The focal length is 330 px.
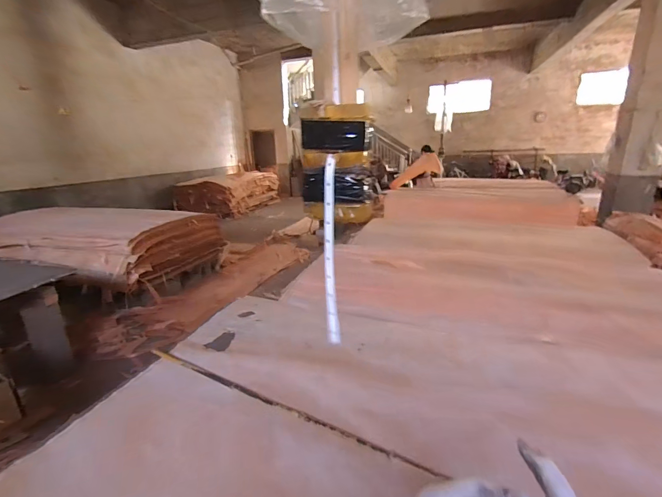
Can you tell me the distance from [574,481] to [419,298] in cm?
163.0

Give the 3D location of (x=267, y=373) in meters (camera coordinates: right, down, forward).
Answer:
(-0.216, 0.426, 1.122)

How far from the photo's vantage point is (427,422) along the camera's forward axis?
97.4cm

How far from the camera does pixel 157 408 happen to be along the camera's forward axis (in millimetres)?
1048

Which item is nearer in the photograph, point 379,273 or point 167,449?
point 167,449

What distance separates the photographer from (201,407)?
1.025 meters

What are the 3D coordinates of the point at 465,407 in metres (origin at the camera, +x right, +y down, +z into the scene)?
(0.399, 0.471, 0.977)

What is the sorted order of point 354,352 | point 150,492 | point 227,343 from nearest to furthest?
point 150,492 < point 354,352 < point 227,343

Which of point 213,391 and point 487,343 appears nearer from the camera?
point 213,391

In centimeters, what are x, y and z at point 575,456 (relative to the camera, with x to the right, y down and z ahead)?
(58.5, 49.8, 79.0)

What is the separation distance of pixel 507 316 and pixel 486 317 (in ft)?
0.391

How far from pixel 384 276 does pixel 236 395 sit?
70.87 inches

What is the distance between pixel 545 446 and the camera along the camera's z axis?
0.851m

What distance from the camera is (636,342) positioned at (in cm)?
168.3

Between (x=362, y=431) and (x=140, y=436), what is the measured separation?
649mm

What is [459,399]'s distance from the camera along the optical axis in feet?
3.264

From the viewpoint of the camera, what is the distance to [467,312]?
2176 mm

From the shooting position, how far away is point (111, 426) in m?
0.999

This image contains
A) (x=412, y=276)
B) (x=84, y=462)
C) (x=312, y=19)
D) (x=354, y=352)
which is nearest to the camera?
(x=312, y=19)

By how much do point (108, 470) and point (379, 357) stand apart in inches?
32.96

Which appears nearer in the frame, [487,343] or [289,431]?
[289,431]

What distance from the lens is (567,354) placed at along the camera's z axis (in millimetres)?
1245

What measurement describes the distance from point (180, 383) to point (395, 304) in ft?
5.149
